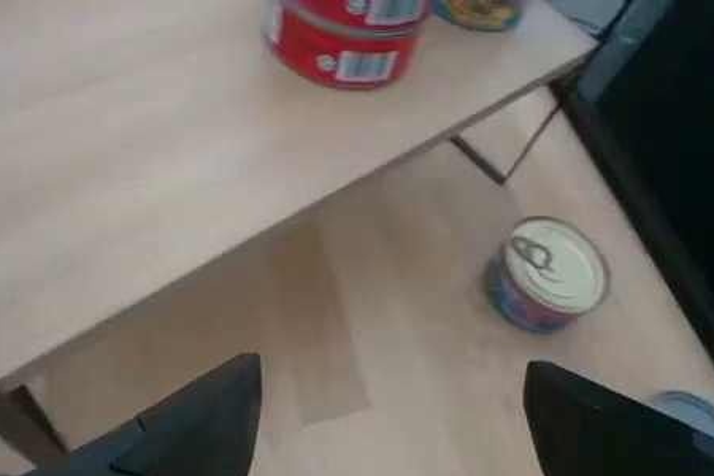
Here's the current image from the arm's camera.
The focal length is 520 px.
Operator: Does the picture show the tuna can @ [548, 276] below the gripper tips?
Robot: no
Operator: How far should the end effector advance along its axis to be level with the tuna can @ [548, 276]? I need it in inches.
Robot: 10.0
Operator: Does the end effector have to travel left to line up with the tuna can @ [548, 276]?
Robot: no
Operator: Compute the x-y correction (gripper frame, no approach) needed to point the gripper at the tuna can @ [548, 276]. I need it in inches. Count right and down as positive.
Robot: [5.1, 2.6]
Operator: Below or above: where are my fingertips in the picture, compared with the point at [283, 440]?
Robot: above
